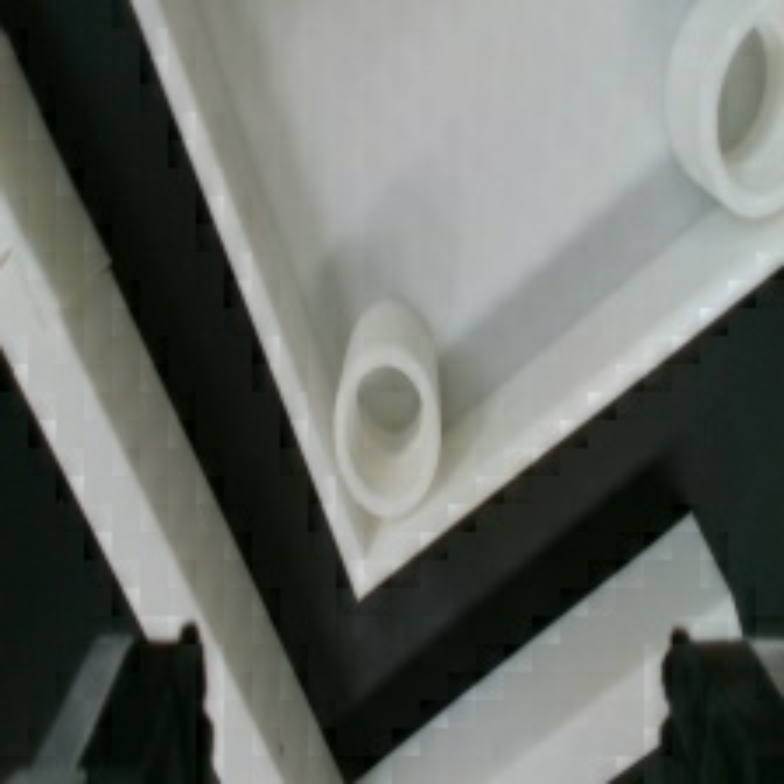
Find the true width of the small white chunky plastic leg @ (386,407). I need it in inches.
approx. 1.2 in
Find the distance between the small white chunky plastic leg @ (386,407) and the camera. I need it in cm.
approx. 19.6 cm
